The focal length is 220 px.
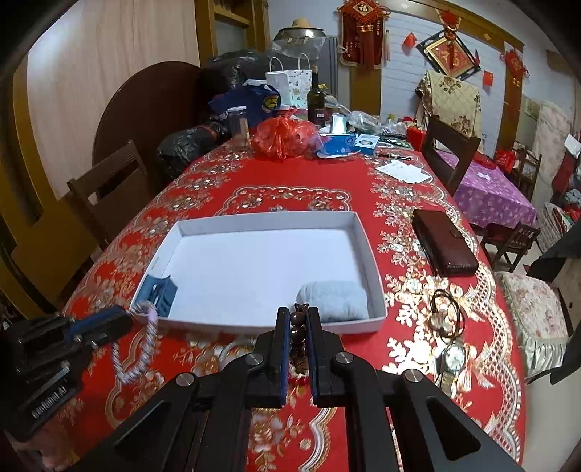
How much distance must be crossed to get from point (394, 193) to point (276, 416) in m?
0.510

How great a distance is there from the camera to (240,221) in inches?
15.46

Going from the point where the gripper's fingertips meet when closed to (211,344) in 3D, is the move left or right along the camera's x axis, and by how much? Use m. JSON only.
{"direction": "left", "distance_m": 0.102}

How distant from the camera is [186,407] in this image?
0.171ft

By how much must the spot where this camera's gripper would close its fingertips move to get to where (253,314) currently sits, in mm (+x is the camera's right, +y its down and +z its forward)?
(-51, 36, 149)

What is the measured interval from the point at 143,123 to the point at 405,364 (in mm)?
1344

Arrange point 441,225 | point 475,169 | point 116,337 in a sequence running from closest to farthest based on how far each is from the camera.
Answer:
point 116,337 → point 441,225 → point 475,169

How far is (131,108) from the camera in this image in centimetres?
70.6

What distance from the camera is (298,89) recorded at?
85.3cm

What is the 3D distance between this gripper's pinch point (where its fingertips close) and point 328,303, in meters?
0.109

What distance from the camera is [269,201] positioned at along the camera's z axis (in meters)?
0.482

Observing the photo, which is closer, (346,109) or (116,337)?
(116,337)

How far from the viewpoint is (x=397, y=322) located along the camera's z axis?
0.256 m

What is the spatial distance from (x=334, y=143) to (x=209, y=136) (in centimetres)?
67.6

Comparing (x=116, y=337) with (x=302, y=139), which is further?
(x=302, y=139)

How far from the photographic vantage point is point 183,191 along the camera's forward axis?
0.572 meters

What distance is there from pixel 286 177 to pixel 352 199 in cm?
19.6

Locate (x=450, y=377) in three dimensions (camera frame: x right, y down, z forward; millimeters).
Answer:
(185, 140, 186)

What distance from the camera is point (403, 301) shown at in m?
0.277

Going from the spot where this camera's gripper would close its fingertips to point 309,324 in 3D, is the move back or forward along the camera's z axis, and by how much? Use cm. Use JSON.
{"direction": "back", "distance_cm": 2.4}

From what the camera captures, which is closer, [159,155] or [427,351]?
[427,351]

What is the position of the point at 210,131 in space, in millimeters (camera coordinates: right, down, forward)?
(-416, -645, 960)

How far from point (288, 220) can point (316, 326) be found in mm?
303

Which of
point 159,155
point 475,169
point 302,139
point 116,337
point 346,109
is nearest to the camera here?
point 116,337

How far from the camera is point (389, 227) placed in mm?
394

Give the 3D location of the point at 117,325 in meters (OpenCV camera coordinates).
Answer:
(-0.129, 0.050, 0.123)

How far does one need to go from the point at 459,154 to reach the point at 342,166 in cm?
41.9
